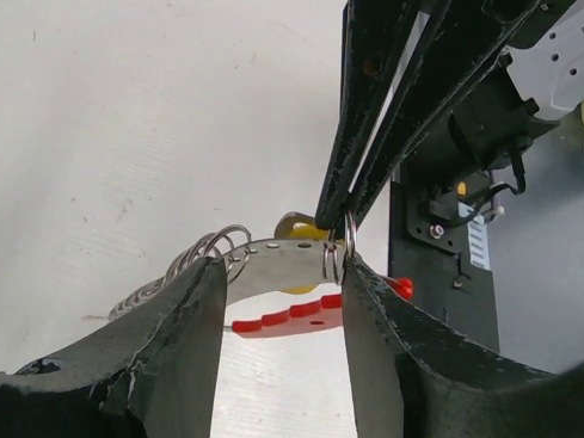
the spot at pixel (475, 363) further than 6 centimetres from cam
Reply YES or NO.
YES

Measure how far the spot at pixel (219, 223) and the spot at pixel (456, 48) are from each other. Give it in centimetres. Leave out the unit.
31.4

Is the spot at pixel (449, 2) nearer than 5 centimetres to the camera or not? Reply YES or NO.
NO

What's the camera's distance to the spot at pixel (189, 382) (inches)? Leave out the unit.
3.8

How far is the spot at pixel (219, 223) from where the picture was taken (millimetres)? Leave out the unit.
413

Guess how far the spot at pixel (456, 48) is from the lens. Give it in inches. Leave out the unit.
4.6

